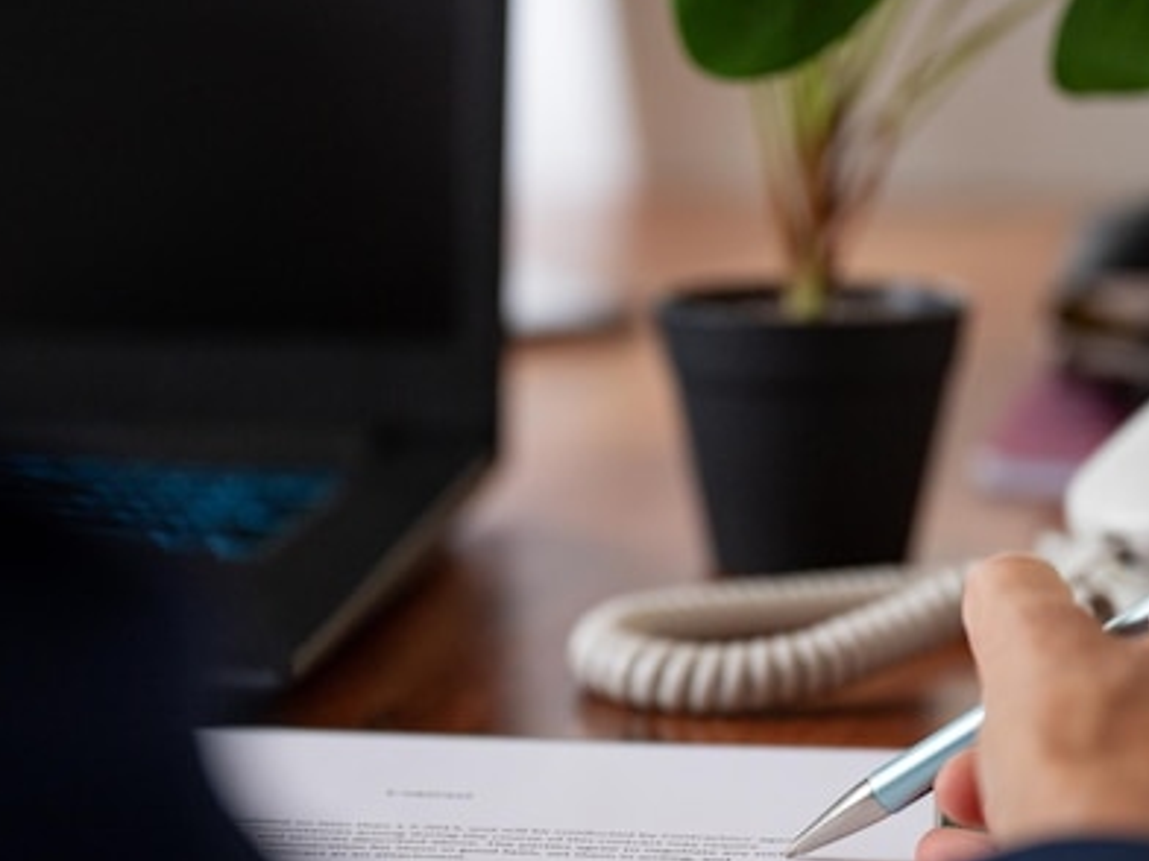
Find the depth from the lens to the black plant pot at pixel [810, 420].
0.988 m
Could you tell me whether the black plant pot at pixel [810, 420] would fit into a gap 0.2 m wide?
Yes
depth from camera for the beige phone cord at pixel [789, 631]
0.958 m
